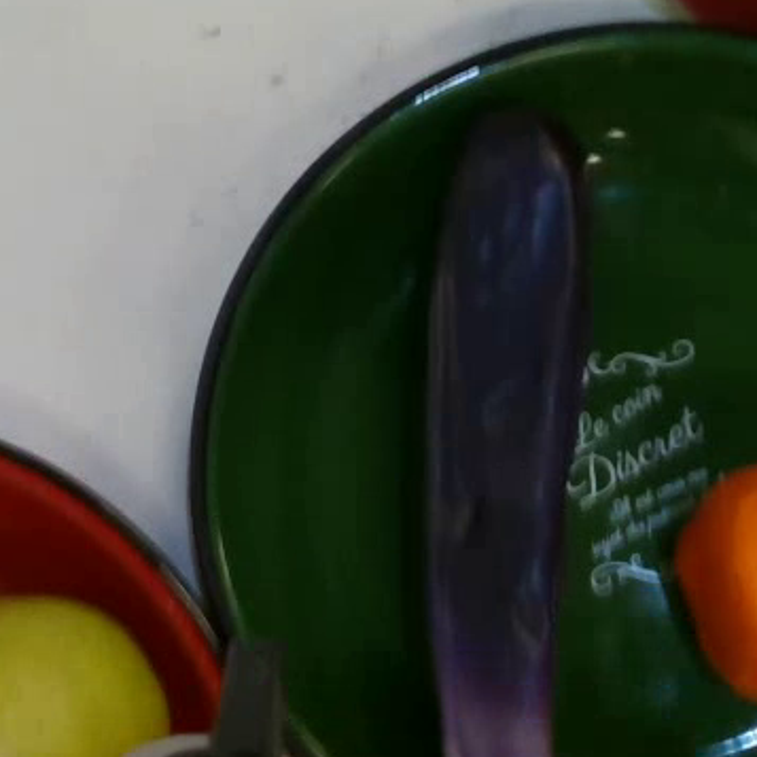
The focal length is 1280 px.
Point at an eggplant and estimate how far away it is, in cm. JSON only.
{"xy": [507, 300], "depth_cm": 31.1}
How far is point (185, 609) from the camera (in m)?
0.32
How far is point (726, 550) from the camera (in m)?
0.30
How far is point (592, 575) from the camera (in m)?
0.34
